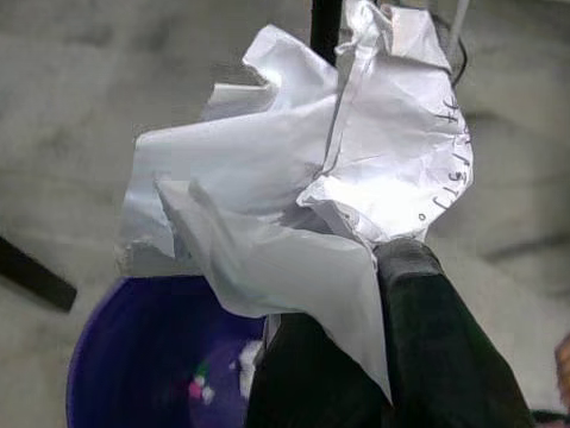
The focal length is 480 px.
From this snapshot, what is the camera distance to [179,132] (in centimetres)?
9.8

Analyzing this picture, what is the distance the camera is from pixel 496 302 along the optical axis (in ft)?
2.445

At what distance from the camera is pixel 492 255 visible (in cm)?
78.2

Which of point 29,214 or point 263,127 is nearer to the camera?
point 263,127

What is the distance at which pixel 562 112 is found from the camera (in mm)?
882

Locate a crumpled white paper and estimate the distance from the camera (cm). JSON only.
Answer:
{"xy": [301, 209], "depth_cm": 9.8}

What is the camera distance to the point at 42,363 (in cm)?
71.2

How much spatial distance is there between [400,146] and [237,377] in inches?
24.54

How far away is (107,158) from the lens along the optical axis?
869mm

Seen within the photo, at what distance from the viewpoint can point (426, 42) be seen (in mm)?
117

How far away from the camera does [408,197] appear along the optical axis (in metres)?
0.103

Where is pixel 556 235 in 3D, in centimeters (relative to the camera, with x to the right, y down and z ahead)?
(46.4, 3.8, 79.6)

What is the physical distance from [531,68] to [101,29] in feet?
2.719

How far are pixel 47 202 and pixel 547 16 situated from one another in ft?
3.364

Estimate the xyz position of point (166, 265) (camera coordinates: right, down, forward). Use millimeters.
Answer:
(-22, 10, 90)

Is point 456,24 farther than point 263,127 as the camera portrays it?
Yes

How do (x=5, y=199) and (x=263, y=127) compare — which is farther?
(x=5, y=199)
